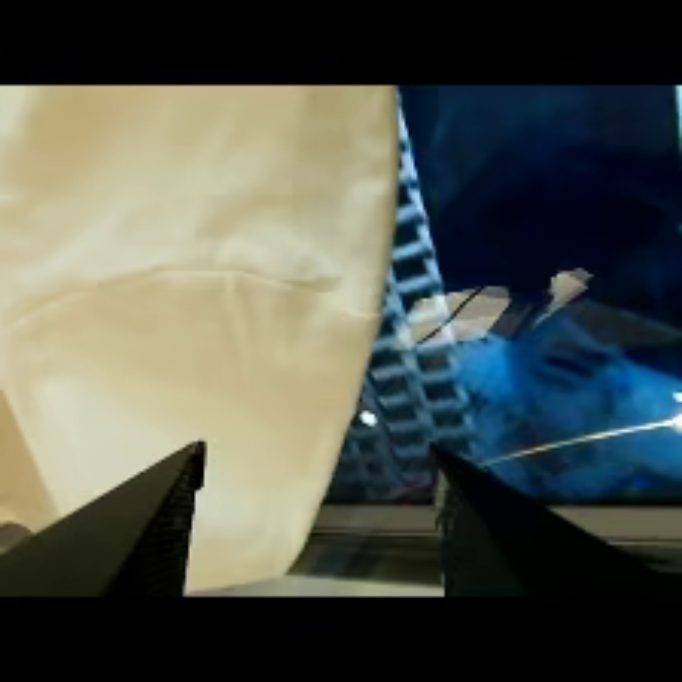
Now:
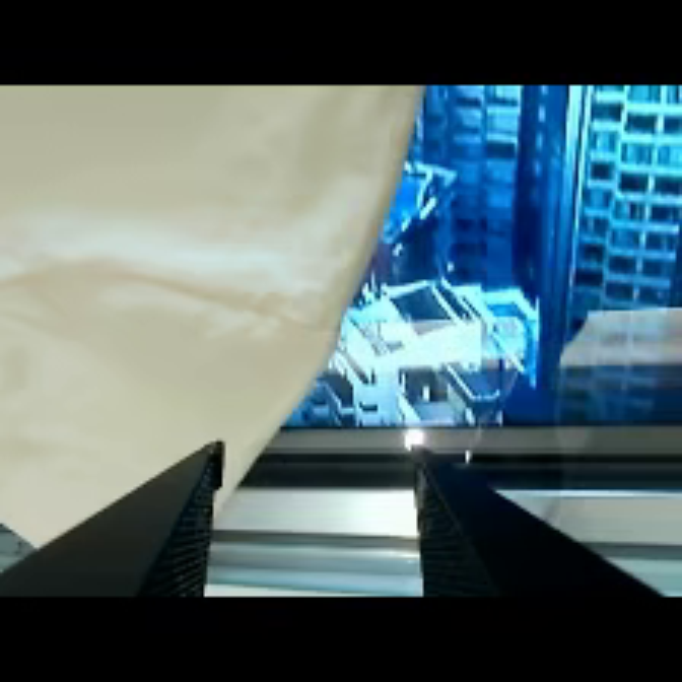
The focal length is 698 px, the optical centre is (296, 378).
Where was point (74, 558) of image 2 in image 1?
on the gripper
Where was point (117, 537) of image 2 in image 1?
on the gripper
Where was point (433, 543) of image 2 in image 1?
on the gripper
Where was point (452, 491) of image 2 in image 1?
on the gripper
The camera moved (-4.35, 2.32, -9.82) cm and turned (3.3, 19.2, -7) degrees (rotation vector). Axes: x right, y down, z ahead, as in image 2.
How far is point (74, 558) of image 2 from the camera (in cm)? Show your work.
Same point in image 1: it moves with the camera, so can't triangulate
Estimated depth: about 10.8 cm
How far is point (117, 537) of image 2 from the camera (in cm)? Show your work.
Same point in image 1: it moves with the camera, so can't triangulate
Estimated depth: about 11.5 cm
